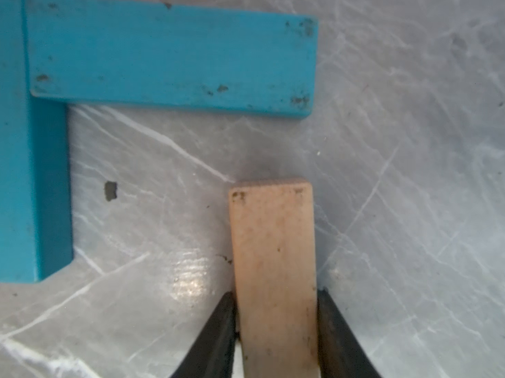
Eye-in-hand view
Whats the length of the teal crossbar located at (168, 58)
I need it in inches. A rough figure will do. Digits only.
4
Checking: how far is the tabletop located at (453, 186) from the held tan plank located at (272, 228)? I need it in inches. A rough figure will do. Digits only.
3
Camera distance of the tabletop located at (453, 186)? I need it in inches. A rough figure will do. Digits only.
4
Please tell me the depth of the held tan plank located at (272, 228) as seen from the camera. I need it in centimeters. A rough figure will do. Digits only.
8
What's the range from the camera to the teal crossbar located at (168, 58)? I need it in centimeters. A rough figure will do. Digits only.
7
